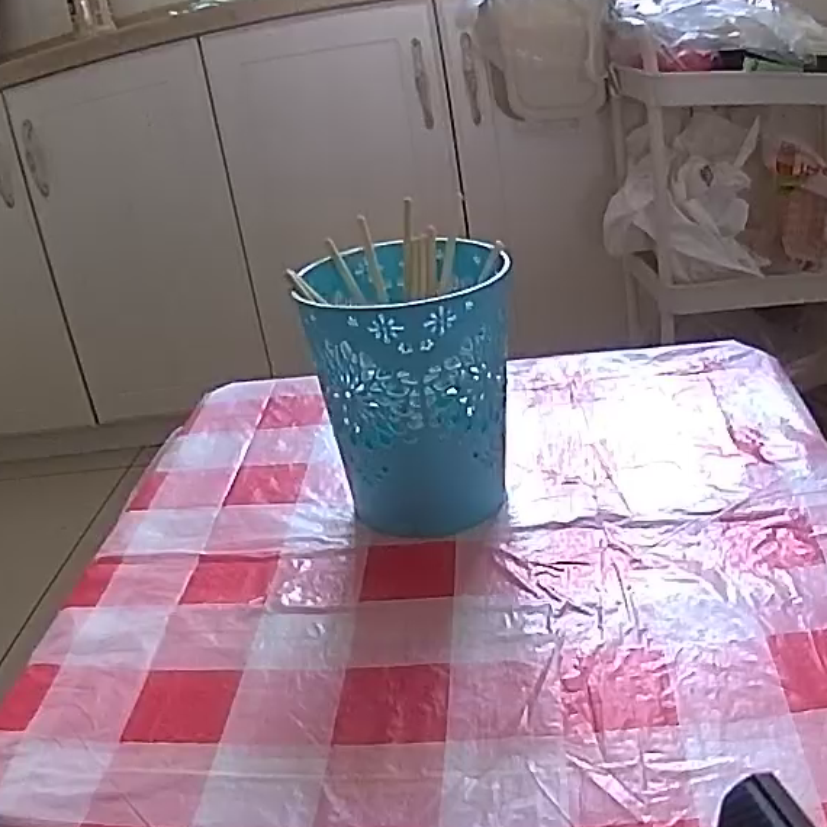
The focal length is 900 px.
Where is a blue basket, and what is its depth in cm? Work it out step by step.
Location: (411, 380)
Endpoints: (322, 388), (505, 388)
Apparent size = 505 − 322 = 183 px
True size ≈ 10.8 cm
Distance from the camera = focal length × true size ÷ apparent size = 900 × 10.8 ÷ 183 = 53.1 cm
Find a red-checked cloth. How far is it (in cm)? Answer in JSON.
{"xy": [298, 766], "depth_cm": 41.1}
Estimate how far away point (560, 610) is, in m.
0.478
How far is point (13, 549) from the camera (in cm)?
149.4
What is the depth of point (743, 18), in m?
0.874
